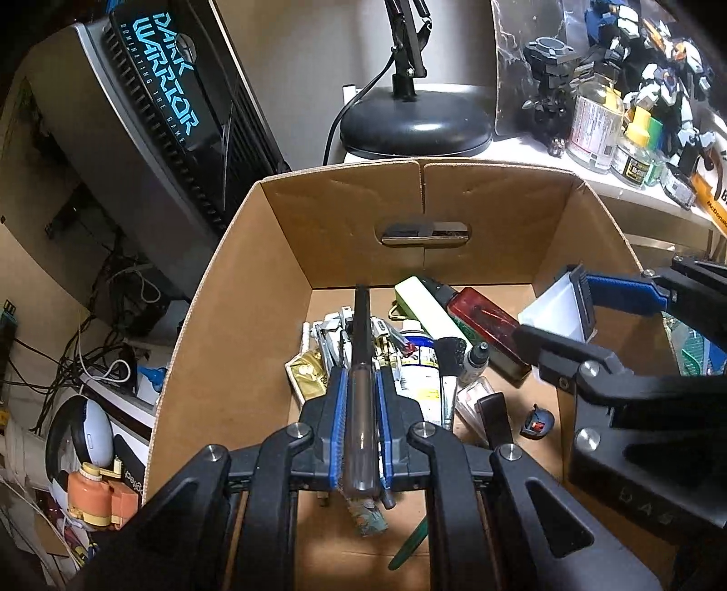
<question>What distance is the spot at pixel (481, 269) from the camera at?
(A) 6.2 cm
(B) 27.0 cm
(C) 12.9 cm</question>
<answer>(B)</answer>
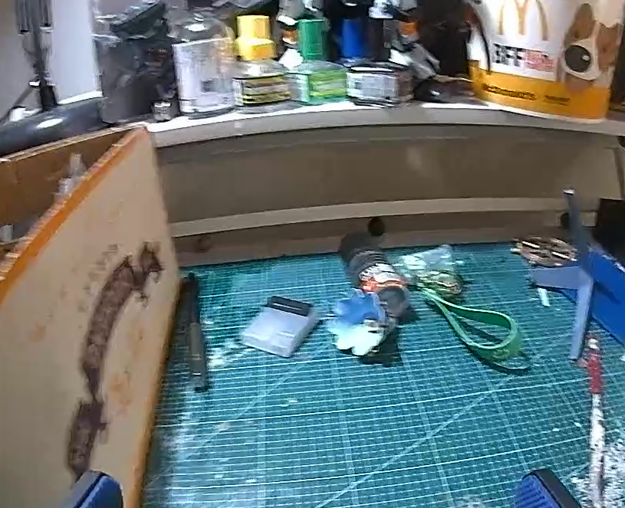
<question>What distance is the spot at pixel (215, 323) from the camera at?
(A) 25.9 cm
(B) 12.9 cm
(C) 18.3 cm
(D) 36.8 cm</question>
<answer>(D)</answer>
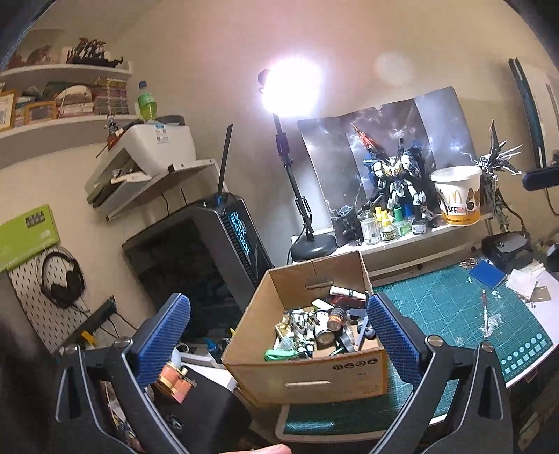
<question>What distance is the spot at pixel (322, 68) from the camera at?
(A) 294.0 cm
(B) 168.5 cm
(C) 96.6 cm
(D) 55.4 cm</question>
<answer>(D)</answer>
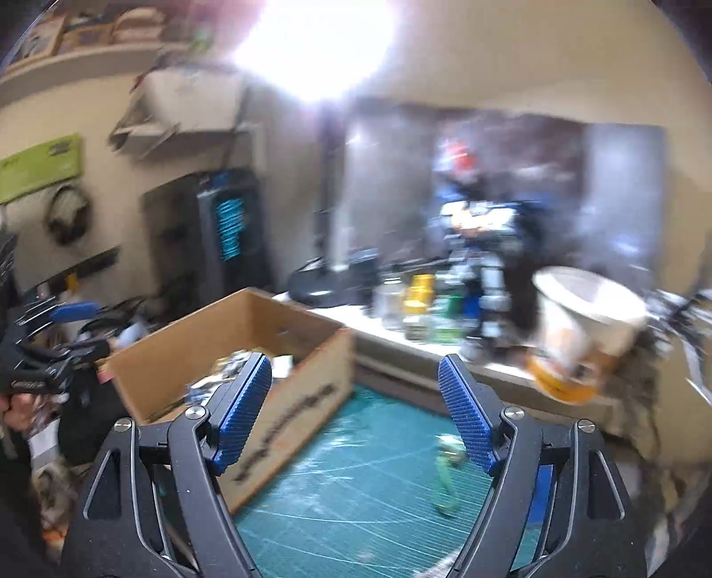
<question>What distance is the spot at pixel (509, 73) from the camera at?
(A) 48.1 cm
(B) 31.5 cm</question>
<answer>(B)</answer>
